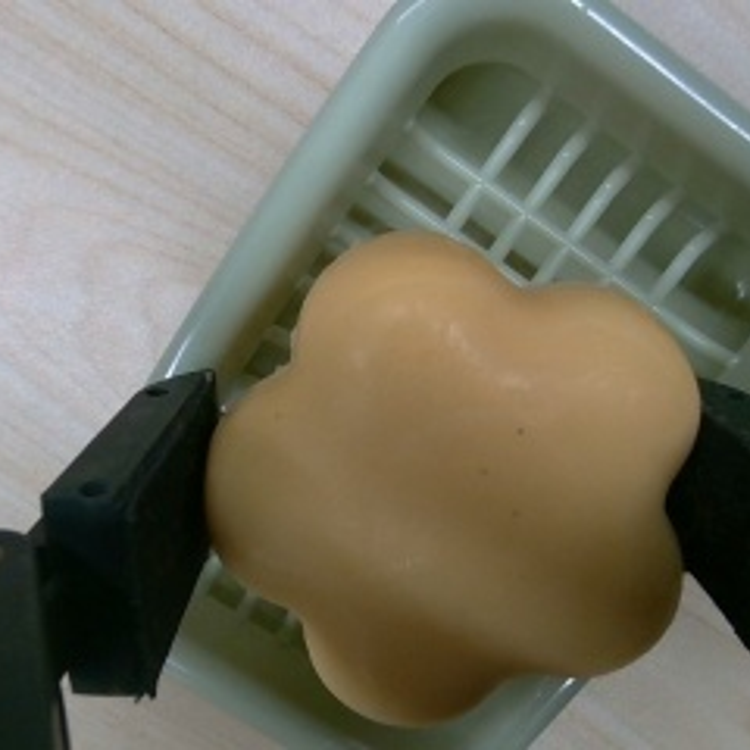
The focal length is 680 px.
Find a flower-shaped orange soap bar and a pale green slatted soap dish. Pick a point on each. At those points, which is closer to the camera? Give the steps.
Flower-shaped orange soap bar: at (445, 460), depth ≈ 7.6 cm
Pale green slatted soap dish: at (520, 132), depth ≈ 11.1 cm
Depths: 7.6 < 11.1
Closer to the camera: flower-shaped orange soap bar
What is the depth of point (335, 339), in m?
0.075
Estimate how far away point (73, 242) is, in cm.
13.1
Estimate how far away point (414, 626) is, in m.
0.080
